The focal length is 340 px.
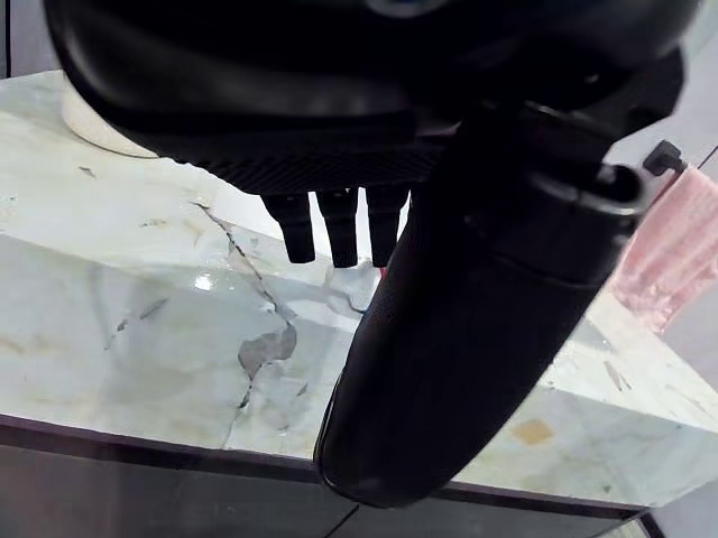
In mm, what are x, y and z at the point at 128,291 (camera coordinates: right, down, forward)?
(-122, 6, 167)

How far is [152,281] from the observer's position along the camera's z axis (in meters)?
0.165

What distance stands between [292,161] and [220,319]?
0.473ft

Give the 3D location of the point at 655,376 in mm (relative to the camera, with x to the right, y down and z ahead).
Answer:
(310, 106, 376)

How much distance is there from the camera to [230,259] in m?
0.197

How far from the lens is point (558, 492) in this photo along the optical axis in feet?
1.178

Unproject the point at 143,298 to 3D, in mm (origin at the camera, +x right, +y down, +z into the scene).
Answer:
(-117, 9, 170)

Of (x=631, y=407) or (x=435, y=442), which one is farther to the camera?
(x=631, y=407)

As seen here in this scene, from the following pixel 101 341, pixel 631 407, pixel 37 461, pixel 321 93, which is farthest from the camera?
pixel 631 407

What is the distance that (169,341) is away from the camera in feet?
0.611

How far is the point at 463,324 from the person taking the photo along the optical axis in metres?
0.047

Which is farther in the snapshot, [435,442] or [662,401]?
[662,401]

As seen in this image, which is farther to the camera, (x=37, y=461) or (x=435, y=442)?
(x=37, y=461)

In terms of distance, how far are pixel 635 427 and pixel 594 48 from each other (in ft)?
1.215

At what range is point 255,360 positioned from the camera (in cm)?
20.2

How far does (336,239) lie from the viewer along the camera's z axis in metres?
0.151

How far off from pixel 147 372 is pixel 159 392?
18 millimetres

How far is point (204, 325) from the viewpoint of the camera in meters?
0.184

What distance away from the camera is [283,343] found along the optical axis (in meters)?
0.198

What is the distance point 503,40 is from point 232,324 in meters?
0.181

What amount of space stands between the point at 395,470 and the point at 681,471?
473 mm

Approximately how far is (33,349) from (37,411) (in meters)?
0.055

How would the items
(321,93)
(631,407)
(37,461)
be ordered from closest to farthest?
(321,93) → (37,461) → (631,407)
